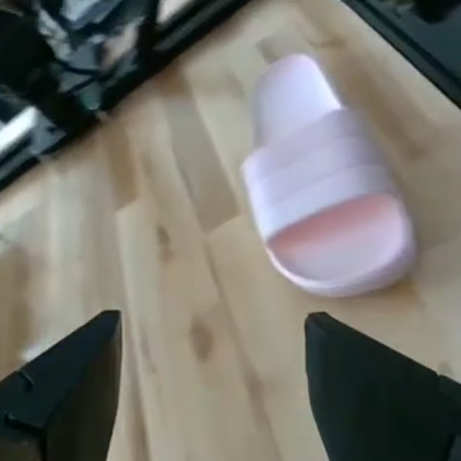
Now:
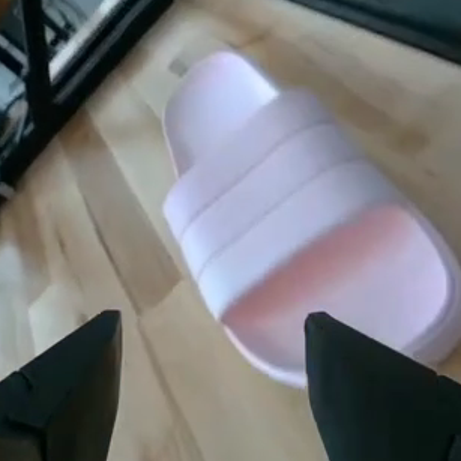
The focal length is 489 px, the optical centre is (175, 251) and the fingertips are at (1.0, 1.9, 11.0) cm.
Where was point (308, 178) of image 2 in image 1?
[340, 168]
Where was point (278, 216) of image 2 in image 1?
[317, 188]
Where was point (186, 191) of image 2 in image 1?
[260, 159]
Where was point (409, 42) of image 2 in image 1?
[437, 83]
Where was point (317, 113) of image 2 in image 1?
[358, 127]
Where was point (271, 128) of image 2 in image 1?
[326, 130]
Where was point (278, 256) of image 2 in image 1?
[309, 211]
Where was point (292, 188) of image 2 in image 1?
[330, 172]
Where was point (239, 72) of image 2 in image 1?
[312, 78]
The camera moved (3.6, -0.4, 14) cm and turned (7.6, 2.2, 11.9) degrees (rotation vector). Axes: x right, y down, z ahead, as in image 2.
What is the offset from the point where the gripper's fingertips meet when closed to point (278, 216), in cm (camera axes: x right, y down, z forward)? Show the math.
Match in image 1: (317, 188)
Lens distortion: small, but the shift is too small to rely on once the turn is undone
Depth: about 21.4 cm
Right of the camera = (x - centre x) * depth / focal length = (278 - 175) * 21.4 / 489 = 4.5 cm
Down from the camera = (y - centre y) * depth / focal length = (216 - 251) * 21.4 / 489 = -1.5 cm
From the fingertips = (right, down, depth) - fingertips = (4.5, -1.5, 21.4) - (1.0, 1.9, 11.0) = (3.5, -3.4, 10.4) cm
Would the fingertips close on that exact spot? no
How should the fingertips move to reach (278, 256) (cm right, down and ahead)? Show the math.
Match in image 1: (309, 211)
Lens distortion: small
With the camera's turn undone = (309, 211) rotated by (-7.6, -2.2, -11.9) degrees = (284, 251)
Shift in x = 284 - 278 = 6 px, too small to triangulate
Depth: about 20.9 cm
Right of the camera = (x - centre x) * depth / focal length = (278 - 175) * 20.9 / 489 = 4.4 cm
Down from the camera = (y - centre y) * depth / focal length = (256 - 251) * 20.9 / 489 = 0.2 cm
From the fingertips = (right, down, depth) - fingertips = (4.4, 0.2, 20.9) - (1.0, 1.9, 11.0) = (3.4, -1.7, 9.9) cm
Would the fingertips close on that exact spot? no
